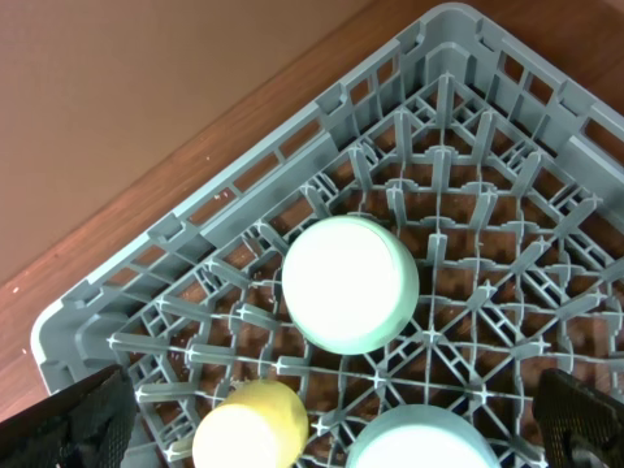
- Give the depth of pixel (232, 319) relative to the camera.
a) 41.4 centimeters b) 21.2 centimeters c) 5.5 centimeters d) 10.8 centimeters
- a
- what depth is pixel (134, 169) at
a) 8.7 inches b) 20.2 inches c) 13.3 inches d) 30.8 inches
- b
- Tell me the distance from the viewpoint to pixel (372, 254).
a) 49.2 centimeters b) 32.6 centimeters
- b
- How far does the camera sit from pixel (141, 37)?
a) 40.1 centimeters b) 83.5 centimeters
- a
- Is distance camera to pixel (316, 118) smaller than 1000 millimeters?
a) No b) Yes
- b
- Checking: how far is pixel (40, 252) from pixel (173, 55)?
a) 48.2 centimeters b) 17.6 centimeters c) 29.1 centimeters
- c
